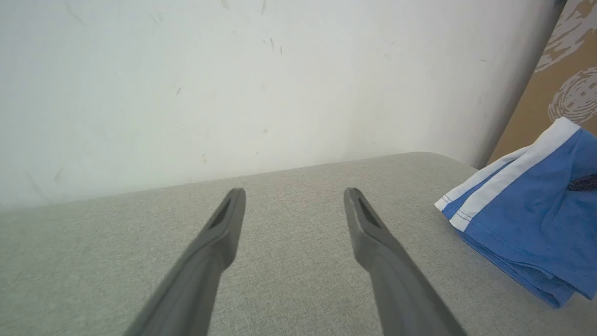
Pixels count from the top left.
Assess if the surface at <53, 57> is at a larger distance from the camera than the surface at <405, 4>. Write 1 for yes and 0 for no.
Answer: 0
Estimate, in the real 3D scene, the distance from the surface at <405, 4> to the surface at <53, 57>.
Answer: 62.7 centimeters.
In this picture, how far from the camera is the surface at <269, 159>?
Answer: 54.7 centimeters.
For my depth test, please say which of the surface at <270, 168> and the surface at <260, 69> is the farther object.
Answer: The surface at <270, 168>.
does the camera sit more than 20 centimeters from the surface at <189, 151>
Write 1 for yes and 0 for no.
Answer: 1
